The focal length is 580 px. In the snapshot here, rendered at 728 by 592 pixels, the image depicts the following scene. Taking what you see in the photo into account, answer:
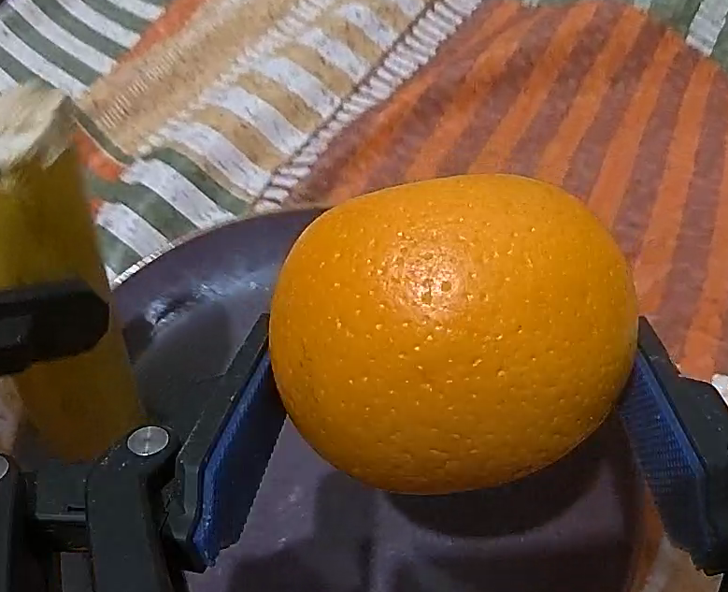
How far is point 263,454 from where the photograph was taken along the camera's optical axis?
98 mm

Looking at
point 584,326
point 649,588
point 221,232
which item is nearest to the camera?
point 584,326

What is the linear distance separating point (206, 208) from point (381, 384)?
16.6 cm

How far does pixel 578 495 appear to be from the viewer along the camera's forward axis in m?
0.135

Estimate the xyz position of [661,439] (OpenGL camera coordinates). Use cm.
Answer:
(4.4, -2.4, -7.9)

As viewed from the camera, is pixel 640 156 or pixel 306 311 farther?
pixel 640 156

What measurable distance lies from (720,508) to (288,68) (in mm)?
238

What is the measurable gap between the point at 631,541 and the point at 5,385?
0.730ft

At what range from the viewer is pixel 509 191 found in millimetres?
89

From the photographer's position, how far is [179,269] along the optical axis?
20.4cm

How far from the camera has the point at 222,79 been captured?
0.288m

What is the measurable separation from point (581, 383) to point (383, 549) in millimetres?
94

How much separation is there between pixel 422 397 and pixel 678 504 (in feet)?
0.133

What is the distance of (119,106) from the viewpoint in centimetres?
27.3

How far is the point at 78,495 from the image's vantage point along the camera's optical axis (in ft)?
0.246

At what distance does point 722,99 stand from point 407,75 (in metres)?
0.152

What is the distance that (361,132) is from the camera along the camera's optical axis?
22.8cm

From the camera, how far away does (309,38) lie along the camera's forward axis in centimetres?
25.0

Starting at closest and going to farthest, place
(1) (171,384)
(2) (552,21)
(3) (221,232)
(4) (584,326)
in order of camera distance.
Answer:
(4) (584,326)
(1) (171,384)
(3) (221,232)
(2) (552,21)

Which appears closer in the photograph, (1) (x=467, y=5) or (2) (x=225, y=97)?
(2) (x=225, y=97)

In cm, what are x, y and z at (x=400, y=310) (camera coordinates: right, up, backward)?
(0.5, -0.2, -8.2)

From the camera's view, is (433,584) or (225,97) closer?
(433,584)

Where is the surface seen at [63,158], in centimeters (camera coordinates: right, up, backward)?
(-6.8, 2.7, -11.3)
